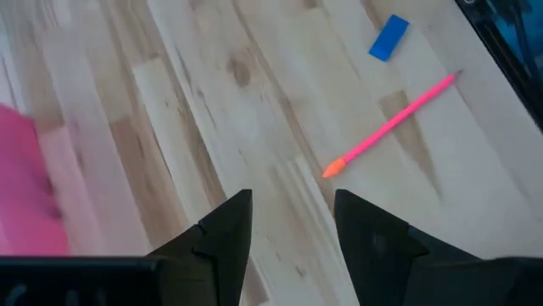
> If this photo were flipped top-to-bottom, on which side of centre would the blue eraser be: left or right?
right
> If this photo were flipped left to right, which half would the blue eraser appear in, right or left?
left
